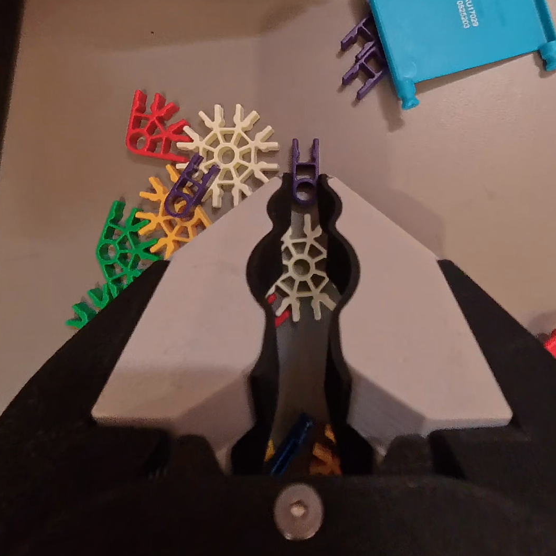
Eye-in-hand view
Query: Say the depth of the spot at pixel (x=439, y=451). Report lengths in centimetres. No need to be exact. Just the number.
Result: 6
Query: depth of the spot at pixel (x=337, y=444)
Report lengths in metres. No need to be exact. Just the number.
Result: 0.16
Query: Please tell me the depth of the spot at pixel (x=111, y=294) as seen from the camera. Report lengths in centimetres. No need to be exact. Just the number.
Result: 16
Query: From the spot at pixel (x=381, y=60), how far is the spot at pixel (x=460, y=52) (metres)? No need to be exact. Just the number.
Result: 0.03
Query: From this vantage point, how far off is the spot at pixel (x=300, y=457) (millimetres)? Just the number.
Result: 163
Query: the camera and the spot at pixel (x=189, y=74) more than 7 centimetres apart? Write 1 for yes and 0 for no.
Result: 1
